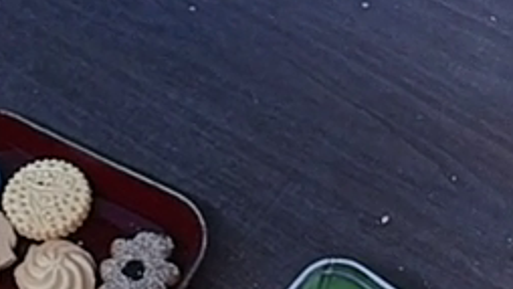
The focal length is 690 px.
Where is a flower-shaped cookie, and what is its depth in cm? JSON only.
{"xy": [140, 269], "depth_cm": 32.3}
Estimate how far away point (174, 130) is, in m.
0.396
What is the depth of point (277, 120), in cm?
40.8
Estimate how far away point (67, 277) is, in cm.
31.1
